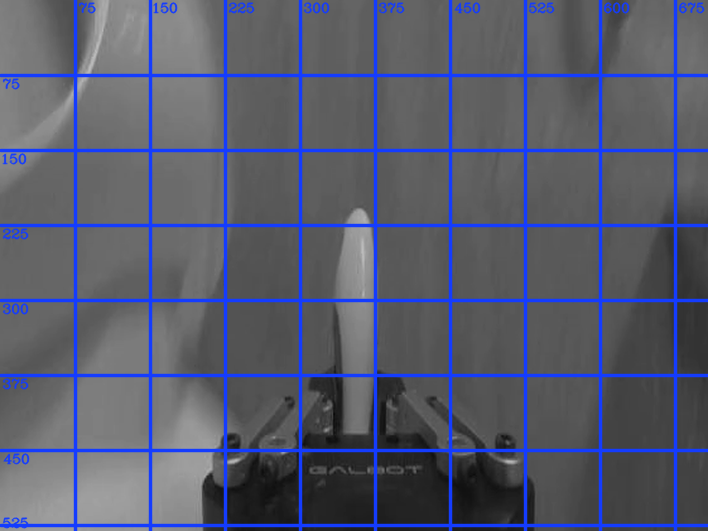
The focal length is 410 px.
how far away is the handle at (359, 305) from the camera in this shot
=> 7.5 inches
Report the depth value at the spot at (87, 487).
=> 8.7 inches
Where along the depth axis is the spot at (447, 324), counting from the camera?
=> 20.1 inches
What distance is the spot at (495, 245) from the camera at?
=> 19.2 inches
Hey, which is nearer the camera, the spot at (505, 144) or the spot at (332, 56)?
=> The spot at (505, 144)
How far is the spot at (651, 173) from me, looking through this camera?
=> 17.0 inches
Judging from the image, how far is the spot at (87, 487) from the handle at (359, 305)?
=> 6.8 inches
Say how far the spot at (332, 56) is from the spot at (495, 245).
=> 11.3 inches
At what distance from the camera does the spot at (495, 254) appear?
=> 19.3 inches
